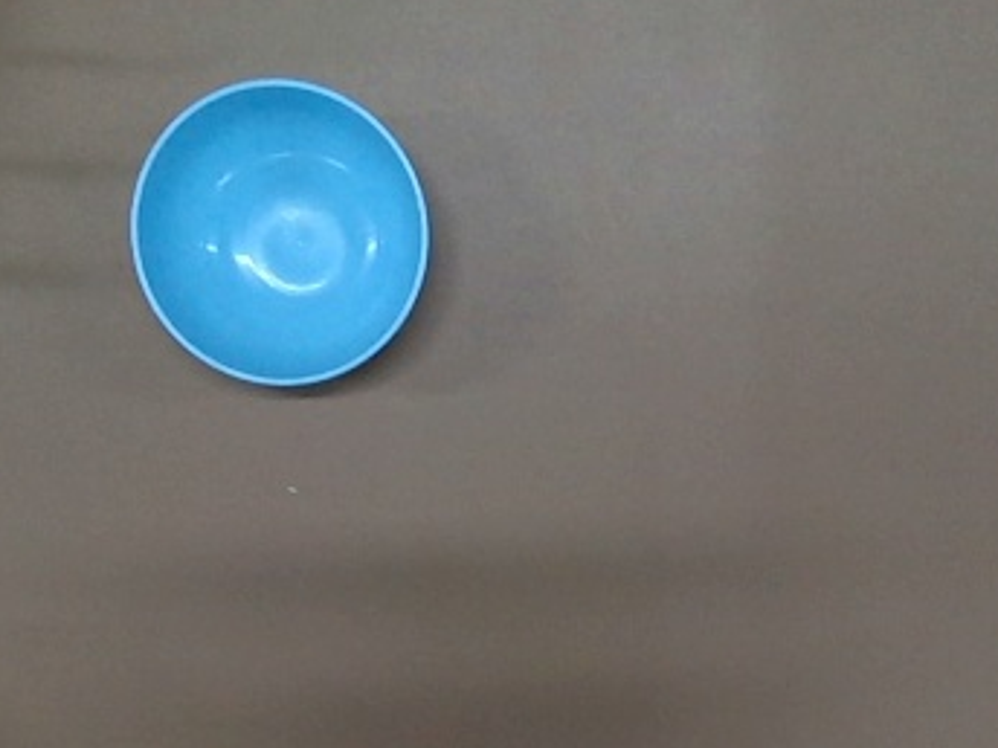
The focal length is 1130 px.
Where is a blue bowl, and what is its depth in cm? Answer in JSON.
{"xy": [282, 207], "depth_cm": 53.6}
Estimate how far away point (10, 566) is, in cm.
58.7
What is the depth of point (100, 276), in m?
0.558
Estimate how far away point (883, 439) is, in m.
0.572
